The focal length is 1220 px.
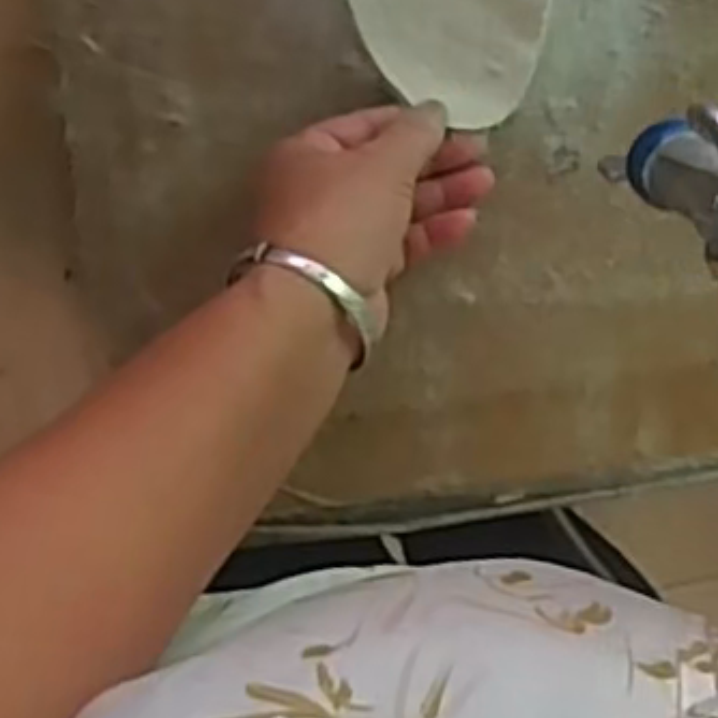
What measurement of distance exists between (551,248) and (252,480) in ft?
0.617

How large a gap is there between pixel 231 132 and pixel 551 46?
14.3cm

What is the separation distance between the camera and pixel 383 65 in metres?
0.505

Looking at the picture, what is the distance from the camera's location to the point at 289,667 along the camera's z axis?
298 mm

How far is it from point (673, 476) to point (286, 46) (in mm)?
256

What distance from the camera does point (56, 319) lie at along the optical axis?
54.0 centimetres

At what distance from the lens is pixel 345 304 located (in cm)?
43.4

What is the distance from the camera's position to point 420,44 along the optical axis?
1.660 ft

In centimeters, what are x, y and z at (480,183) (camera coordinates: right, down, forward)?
(5.2, -7.5, 51.3)

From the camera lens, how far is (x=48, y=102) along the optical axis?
51.7 centimetres

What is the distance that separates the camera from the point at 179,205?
1.717ft

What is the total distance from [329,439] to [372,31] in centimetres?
17.8

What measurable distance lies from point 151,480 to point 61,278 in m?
0.183

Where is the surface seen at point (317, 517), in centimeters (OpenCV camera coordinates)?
(-1.7, 6.6, 55.0)

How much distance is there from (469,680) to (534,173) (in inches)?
11.29

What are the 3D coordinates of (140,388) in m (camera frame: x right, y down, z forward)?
(-0.066, 0.008, 0.388)

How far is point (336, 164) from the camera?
45.1 centimetres

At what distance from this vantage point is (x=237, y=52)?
1.685 ft
